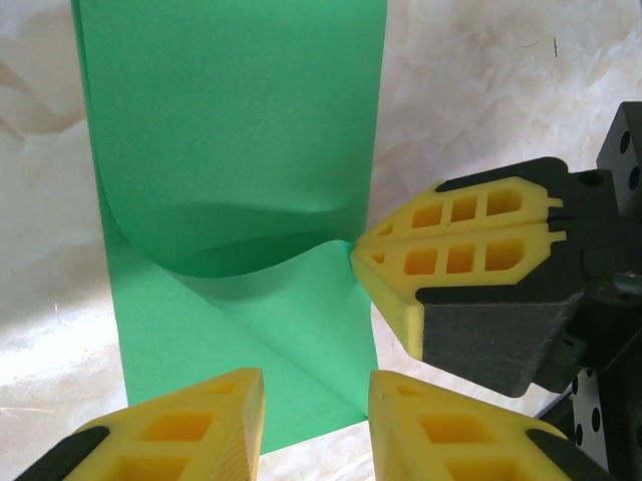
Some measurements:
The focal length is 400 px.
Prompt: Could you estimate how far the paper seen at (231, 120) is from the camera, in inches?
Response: 4.7 inches

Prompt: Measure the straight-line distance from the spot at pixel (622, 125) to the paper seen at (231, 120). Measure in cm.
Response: 11.1 centimetres

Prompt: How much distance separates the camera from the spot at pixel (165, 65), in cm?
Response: 10.6 centimetres

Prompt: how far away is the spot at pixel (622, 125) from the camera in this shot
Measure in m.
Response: 0.107 metres

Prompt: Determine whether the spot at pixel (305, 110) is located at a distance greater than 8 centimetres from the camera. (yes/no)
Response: Yes

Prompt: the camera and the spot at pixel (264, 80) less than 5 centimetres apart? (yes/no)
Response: No

